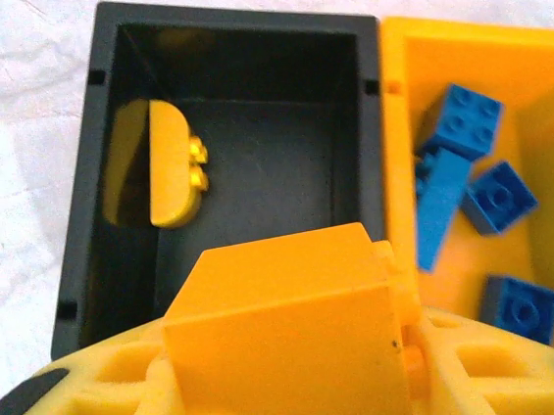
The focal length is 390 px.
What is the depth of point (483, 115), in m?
0.204
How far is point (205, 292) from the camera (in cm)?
7.0
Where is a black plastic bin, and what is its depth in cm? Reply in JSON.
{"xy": [276, 89], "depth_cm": 22.0}
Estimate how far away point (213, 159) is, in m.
0.227
